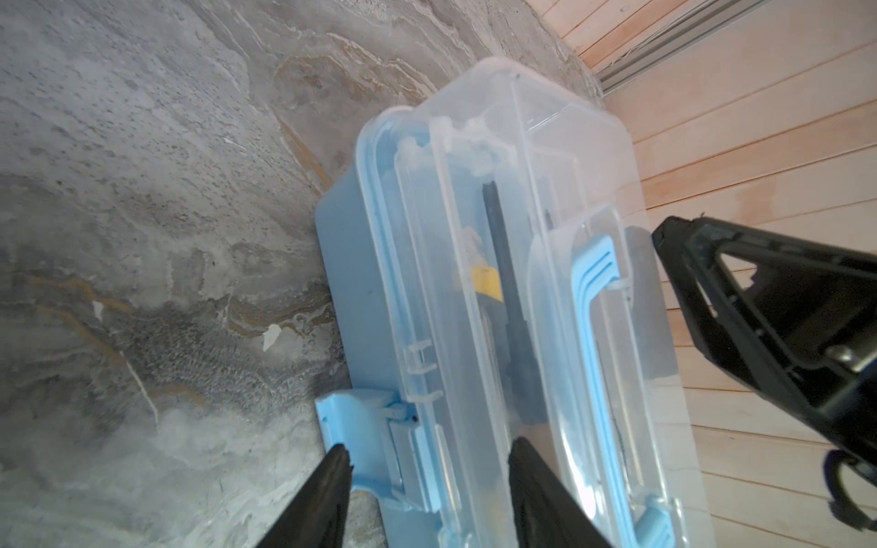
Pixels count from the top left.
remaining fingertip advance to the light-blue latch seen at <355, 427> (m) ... 0.042
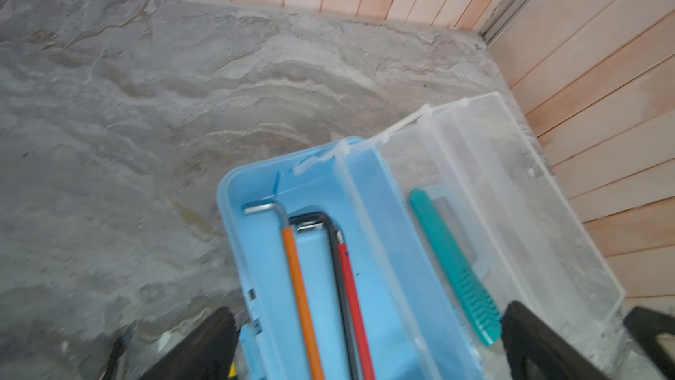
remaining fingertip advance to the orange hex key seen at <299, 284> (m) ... 0.130
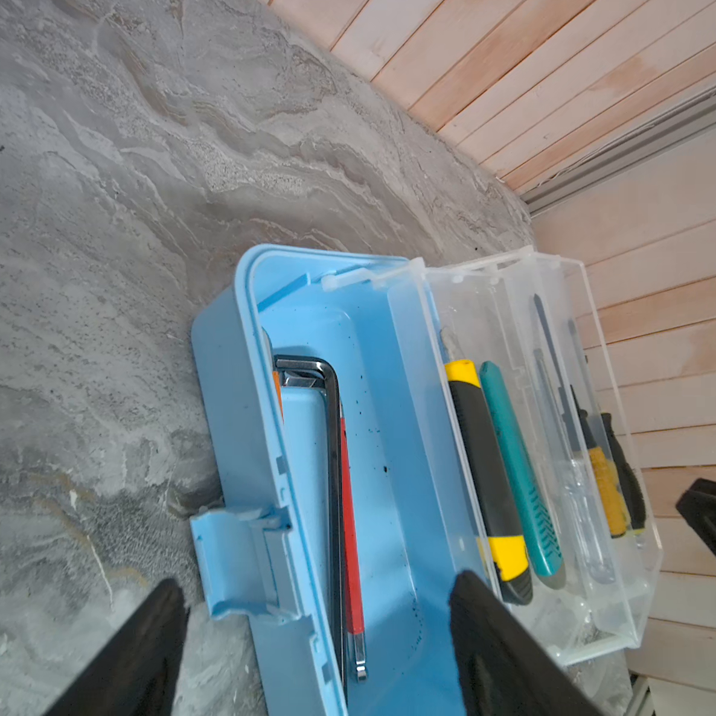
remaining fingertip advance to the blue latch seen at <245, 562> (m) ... 0.075
